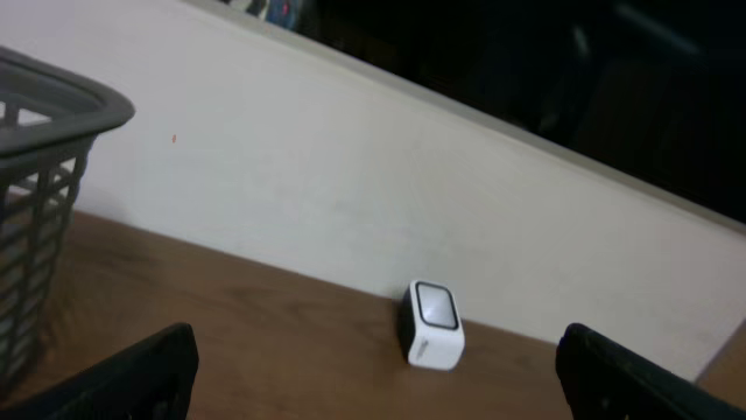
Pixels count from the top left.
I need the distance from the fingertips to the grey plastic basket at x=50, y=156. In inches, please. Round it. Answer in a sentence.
The straight-line distance between the gripper tips and the grey plastic basket is 9 in.
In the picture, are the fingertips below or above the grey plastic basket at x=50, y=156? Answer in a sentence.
The fingertips appear below the grey plastic basket at x=50, y=156 in the picture.
